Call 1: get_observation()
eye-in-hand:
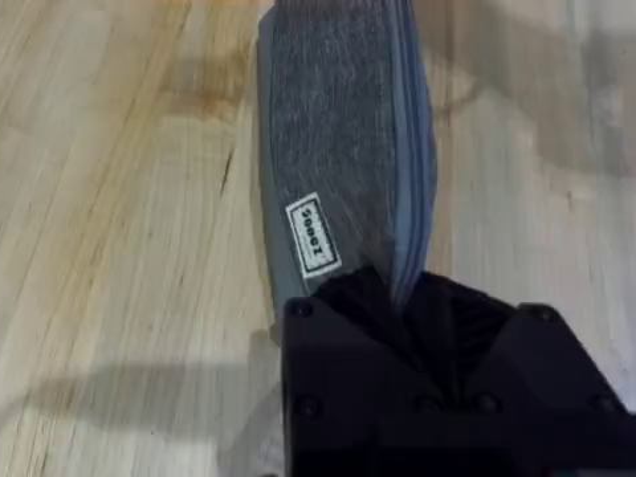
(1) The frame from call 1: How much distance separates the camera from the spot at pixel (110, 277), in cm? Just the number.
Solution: 25
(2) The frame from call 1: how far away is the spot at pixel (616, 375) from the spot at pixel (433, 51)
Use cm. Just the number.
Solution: 23
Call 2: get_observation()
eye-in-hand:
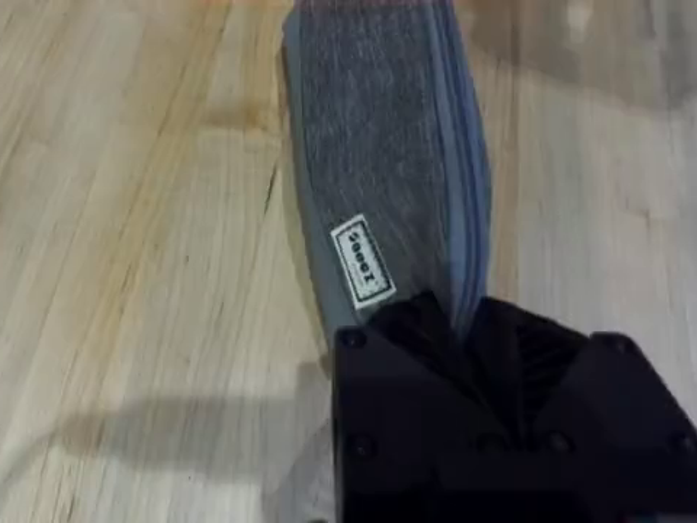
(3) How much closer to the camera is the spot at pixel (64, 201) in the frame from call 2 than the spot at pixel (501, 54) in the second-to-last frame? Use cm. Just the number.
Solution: 8
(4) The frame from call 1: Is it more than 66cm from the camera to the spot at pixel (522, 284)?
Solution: Nope.
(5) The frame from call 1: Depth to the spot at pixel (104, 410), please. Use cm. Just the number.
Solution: 22
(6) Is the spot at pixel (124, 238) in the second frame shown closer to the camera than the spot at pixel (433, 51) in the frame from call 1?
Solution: Yep.
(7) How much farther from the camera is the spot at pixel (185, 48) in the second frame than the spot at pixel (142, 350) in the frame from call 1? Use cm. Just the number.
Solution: 7
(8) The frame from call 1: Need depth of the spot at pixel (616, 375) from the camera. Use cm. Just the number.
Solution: 28
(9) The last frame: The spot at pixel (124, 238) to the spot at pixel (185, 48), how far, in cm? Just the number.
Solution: 12
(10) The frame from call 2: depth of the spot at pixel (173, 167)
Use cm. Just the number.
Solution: 28
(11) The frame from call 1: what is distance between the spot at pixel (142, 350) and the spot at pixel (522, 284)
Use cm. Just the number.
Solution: 21
